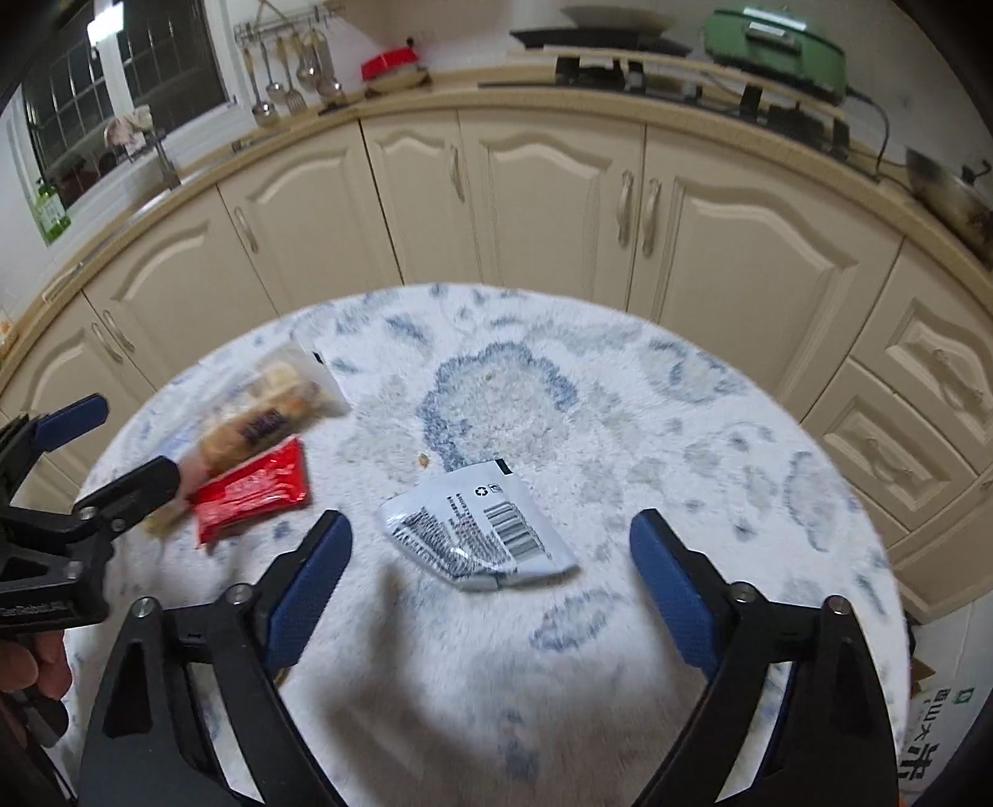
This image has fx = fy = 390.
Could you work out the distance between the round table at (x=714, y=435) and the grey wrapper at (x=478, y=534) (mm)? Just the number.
114
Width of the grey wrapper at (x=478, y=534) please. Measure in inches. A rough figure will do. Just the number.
2
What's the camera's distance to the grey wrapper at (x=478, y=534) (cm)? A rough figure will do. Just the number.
13
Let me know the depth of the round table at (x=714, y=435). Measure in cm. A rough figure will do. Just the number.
15
